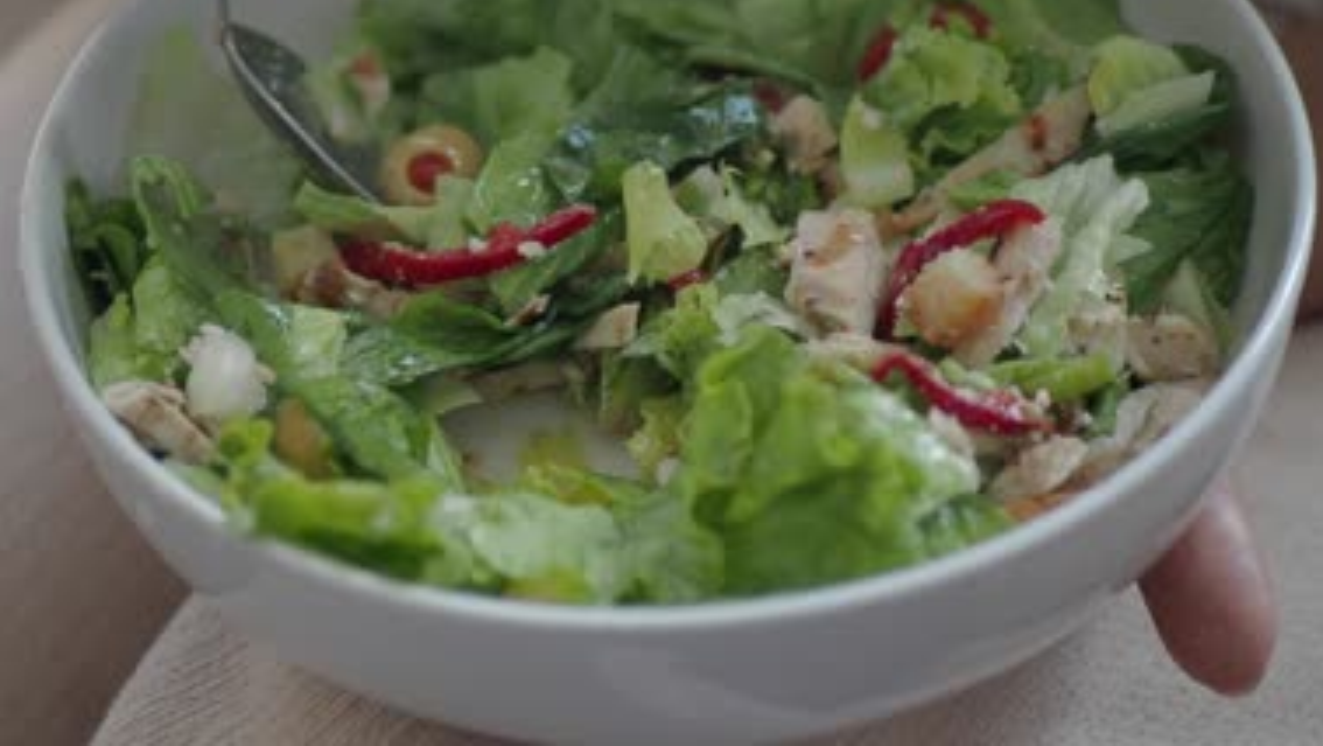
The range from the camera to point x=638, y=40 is 62 cm.
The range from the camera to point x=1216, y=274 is 56 cm.
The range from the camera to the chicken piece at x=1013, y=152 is 58 cm.
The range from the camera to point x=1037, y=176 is 57 cm.
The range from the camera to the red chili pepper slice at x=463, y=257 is 56 cm.
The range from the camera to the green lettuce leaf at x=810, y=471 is 48 cm.
